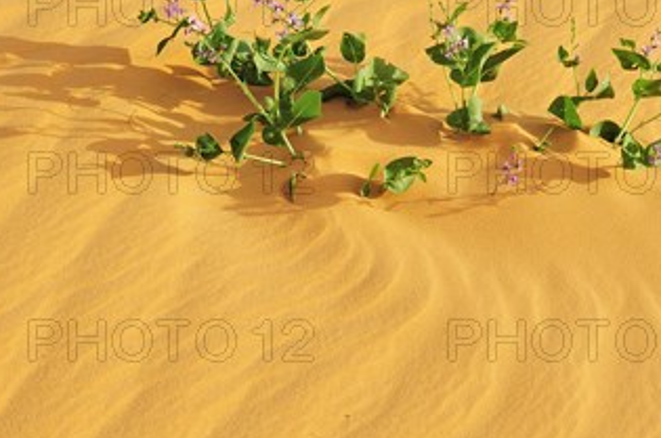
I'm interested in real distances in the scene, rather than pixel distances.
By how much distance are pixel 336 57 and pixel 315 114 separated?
713 mm

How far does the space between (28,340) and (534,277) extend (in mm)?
1360

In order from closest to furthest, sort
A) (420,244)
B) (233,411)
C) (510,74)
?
(233,411) < (420,244) < (510,74)

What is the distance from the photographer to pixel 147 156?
13.0 ft

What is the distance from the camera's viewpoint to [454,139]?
4228 mm

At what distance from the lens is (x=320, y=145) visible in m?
4.09

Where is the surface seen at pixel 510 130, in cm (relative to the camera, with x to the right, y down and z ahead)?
(57, -28, 430)

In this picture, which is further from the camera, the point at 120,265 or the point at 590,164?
the point at 590,164

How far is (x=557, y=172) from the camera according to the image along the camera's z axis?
4.10 meters

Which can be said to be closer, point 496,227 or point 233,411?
point 233,411

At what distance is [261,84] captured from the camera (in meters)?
4.34

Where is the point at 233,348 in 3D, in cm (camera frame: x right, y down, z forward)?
(-24, 32, 333)

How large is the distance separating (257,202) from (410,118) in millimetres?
729

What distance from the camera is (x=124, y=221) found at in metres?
3.67

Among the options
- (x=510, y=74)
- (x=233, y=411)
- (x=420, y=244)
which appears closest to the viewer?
(x=233, y=411)

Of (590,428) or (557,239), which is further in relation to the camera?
(557,239)

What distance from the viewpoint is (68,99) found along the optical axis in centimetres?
421

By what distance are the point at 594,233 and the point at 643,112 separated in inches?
32.3

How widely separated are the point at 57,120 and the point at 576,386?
177 cm

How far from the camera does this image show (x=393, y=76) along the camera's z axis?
4240mm

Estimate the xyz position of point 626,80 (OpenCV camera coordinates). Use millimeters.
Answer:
(1014, -476, 4714)

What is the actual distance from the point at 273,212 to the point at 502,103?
1.05 m

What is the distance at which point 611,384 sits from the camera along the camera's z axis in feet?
11.0
